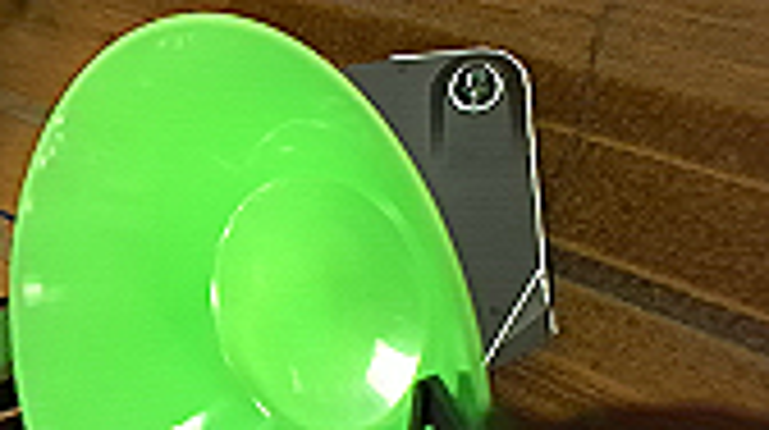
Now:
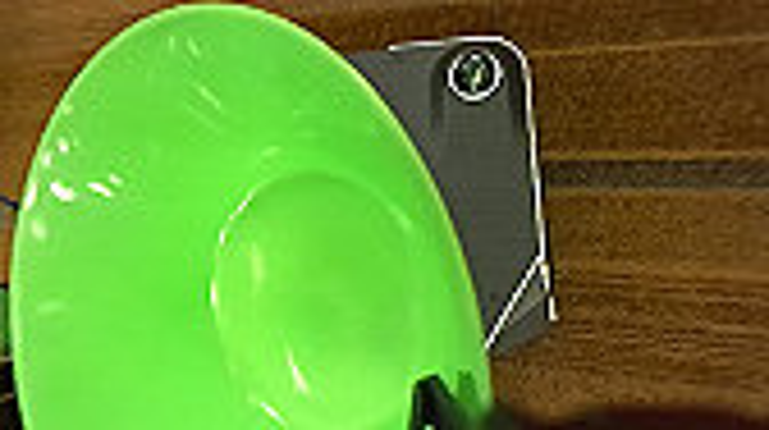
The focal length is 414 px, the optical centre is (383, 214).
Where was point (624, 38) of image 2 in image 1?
[691, 156]
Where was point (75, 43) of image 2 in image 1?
out of view
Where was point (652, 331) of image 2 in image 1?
out of view
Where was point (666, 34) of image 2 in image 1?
[734, 167]
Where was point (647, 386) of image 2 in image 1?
out of view
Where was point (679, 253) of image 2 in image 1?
[662, 388]
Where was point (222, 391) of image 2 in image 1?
out of view
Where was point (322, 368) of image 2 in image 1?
out of view
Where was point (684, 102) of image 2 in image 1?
[725, 243]
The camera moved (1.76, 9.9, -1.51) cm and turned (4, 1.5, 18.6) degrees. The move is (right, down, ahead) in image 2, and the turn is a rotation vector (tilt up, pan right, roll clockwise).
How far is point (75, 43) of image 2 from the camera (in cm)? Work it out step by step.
Same point in image 1: out of view, so can't triangulate
Depth ≈ 101.0 cm
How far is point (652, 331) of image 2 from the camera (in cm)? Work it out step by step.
Same point in image 1: out of view, so can't triangulate
Depth ≈ 62.6 cm
